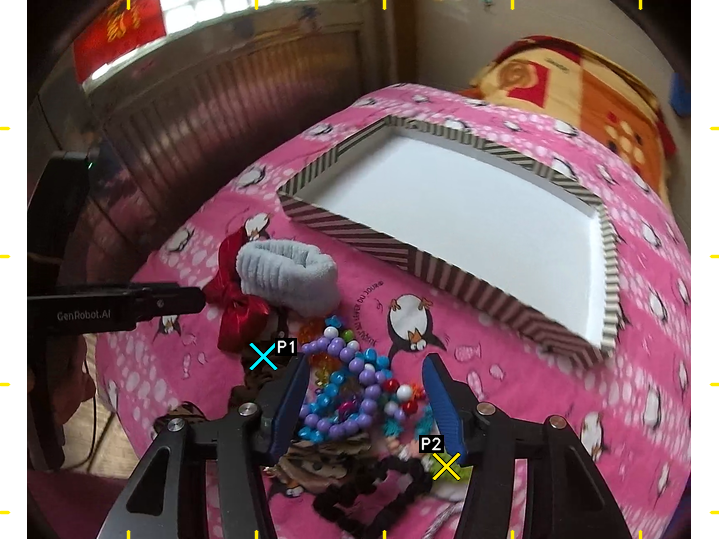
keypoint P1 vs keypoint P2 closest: keypoint P2
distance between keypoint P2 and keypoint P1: 14.3 centimetres
